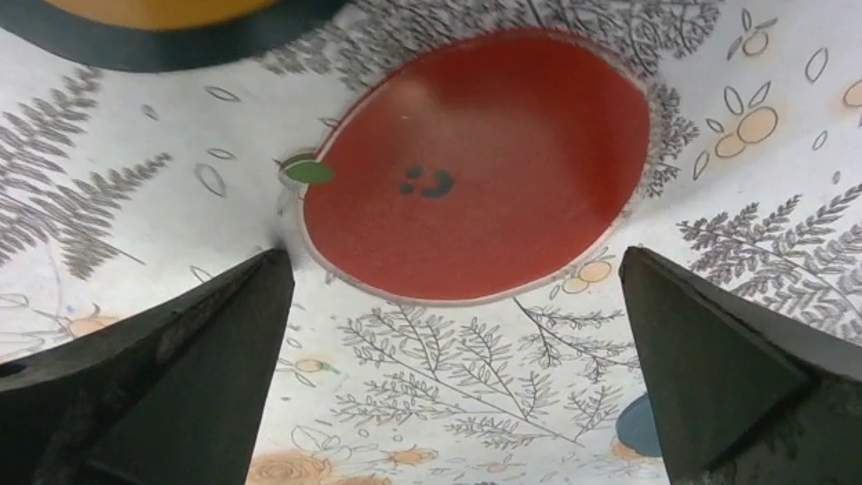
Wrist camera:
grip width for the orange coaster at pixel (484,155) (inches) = 3.3
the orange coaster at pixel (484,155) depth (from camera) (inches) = 5.3
